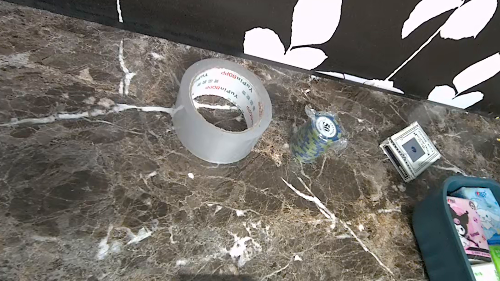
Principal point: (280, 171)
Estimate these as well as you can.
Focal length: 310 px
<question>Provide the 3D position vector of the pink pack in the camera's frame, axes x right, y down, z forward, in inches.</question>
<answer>[9.1, 1.9, 15.0]</answer>
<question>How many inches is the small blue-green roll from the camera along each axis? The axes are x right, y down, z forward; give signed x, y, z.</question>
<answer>[1.8, -1.2, 13.7]</answer>
